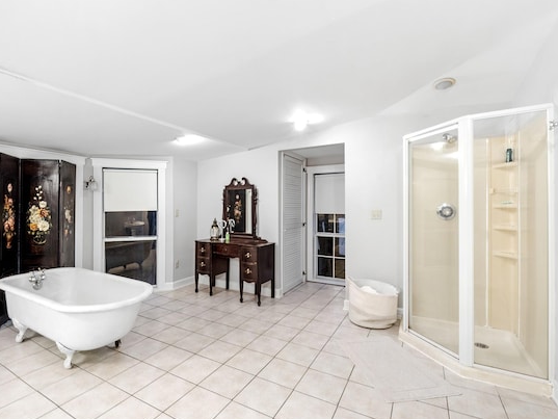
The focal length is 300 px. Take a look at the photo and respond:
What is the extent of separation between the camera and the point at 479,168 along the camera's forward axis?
2.54 m

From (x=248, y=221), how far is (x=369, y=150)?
1936 millimetres

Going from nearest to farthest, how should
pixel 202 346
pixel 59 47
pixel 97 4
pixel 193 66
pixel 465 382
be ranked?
pixel 97 4
pixel 59 47
pixel 193 66
pixel 465 382
pixel 202 346

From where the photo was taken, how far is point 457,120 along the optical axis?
2.45 m

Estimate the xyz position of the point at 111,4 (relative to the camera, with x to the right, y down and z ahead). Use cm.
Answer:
(-77, -94, 129)

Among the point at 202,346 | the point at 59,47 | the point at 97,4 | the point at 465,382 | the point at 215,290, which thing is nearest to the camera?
the point at 97,4

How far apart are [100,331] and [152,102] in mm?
1889

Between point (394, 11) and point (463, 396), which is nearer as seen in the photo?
point (394, 11)

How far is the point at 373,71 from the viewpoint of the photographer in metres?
2.43

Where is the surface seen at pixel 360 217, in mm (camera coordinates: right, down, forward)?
(985, 102, 3719)

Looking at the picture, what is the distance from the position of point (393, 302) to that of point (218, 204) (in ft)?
9.48

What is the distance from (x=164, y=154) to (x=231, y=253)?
1823 millimetres

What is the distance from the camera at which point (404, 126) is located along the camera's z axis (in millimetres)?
3487

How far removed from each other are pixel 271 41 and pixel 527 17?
1.67 m

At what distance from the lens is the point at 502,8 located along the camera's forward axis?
6.18ft

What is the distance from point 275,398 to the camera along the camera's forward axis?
201 cm

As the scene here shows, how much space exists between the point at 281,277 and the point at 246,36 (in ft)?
10.6

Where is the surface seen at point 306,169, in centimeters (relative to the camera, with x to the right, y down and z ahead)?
(44, -67, 506)

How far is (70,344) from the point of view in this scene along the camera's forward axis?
7.33 feet

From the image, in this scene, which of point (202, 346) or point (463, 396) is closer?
point (463, 396)

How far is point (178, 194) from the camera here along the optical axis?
15.2ft

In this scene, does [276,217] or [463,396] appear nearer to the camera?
[463,396]

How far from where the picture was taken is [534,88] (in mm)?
2496
